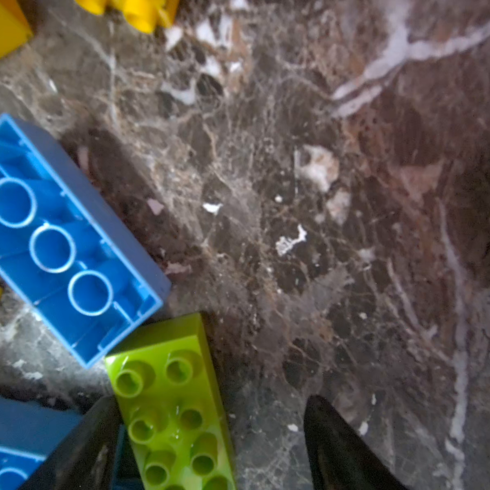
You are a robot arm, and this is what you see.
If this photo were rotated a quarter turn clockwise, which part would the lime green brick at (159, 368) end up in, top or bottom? top
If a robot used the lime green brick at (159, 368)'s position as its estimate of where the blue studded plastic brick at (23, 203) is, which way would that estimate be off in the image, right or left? right
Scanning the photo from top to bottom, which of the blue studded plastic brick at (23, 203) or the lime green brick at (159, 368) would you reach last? the lime green brick
